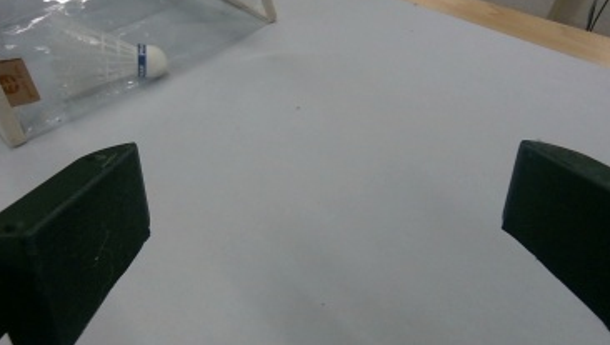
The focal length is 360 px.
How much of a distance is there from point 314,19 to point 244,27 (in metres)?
0.070

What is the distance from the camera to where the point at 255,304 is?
18.0cm

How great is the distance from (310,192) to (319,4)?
0.248 meters

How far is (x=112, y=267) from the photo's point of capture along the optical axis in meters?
0.073

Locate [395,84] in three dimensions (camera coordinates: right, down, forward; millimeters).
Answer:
(72, -71, 288)

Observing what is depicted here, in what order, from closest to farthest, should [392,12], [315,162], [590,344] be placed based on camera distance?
[590,344] < [315,162] < [392,12]

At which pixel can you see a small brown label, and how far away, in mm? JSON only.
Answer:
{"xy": [17, 82], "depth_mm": 231}

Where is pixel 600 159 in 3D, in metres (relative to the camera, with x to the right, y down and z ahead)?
(0.191, -0.009, 0.235)

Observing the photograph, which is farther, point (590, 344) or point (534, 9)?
point (534, 9)

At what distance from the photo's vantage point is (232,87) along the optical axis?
29.0 cm

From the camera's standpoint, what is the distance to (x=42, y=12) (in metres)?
0.373

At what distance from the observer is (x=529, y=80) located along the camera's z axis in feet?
0.948

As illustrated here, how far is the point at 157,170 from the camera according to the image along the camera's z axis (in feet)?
0.772

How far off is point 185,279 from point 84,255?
5.18 inches

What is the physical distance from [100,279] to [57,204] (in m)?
0.018

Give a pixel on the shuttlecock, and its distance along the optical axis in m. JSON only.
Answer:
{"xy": [104, 62], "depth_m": 0.273}

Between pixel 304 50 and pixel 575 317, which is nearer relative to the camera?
pixel 575 317

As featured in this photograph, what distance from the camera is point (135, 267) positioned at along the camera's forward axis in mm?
192

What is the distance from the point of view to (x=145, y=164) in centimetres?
23.9
